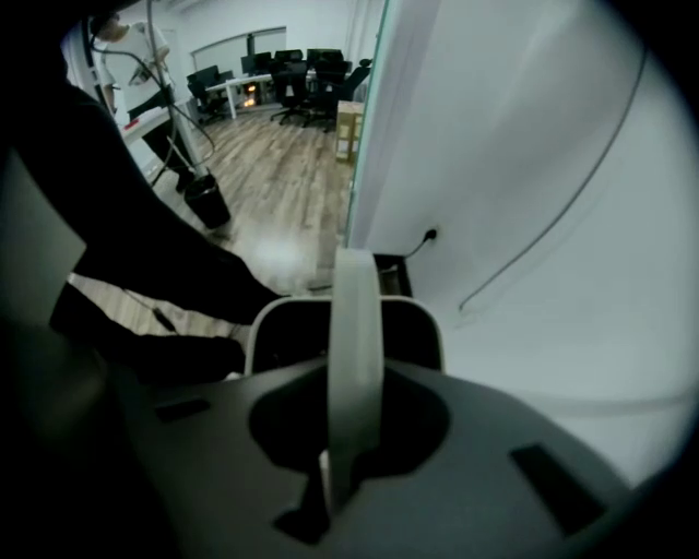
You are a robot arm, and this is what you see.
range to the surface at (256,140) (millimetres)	1484
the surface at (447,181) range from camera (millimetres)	419
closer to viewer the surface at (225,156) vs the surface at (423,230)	surface at (423,230)
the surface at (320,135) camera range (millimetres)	1606
